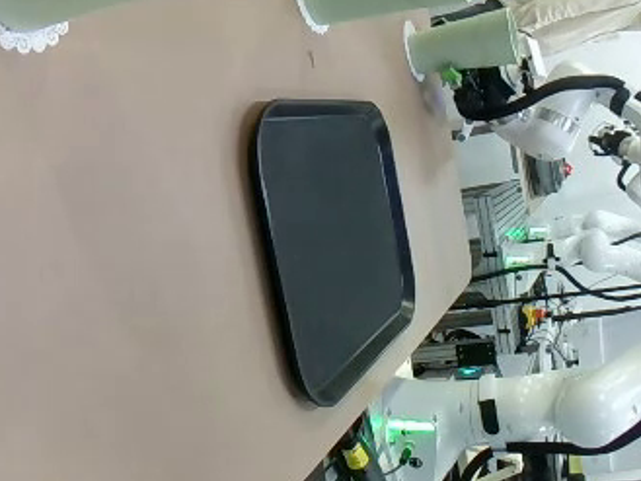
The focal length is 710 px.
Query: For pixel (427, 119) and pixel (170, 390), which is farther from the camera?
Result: pixel (427, 119)
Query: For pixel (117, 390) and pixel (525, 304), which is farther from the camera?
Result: pixel (525, 304)
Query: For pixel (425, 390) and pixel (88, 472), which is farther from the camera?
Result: pixel (425, 390)
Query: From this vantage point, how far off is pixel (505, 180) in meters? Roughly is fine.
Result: around 2.53 m
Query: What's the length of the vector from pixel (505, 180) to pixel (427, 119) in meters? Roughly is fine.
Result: around 1.38 m
